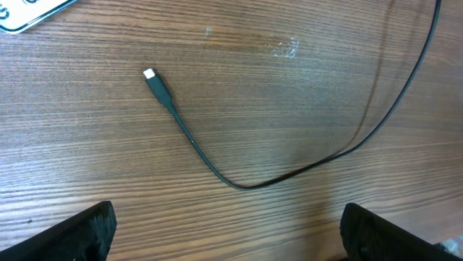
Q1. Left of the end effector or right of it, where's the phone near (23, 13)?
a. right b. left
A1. b

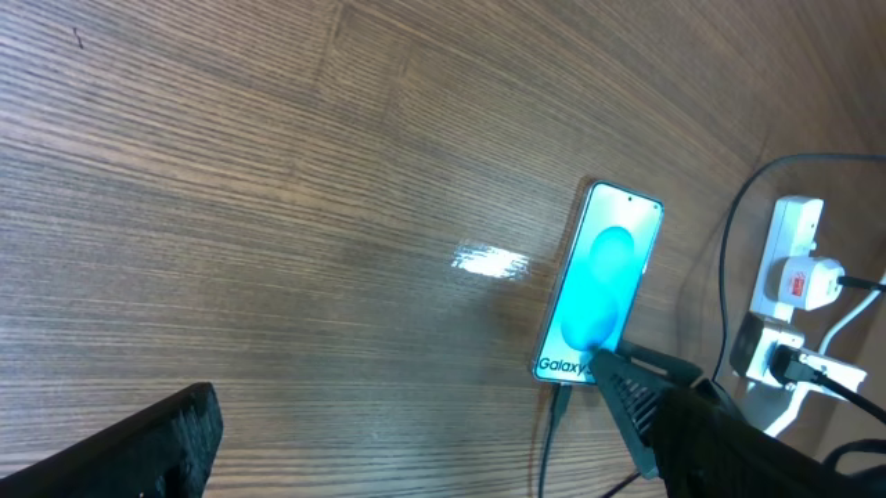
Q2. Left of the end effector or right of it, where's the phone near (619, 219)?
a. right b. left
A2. a

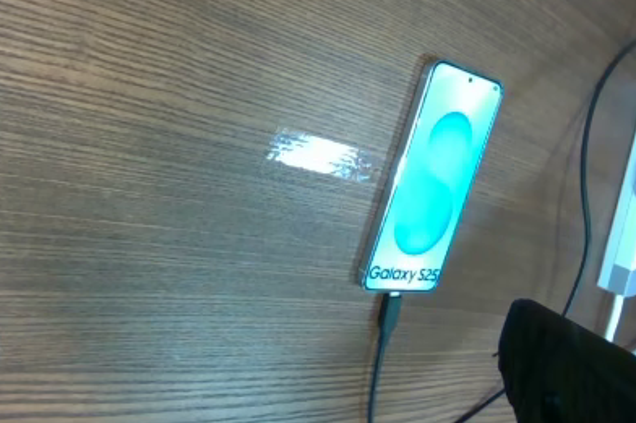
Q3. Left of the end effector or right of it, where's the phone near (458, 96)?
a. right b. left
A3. a

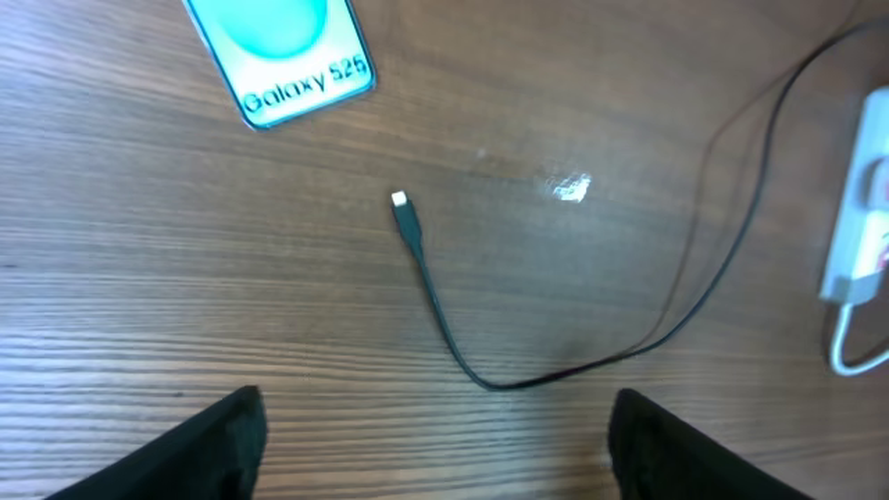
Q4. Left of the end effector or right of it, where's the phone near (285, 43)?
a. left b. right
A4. a

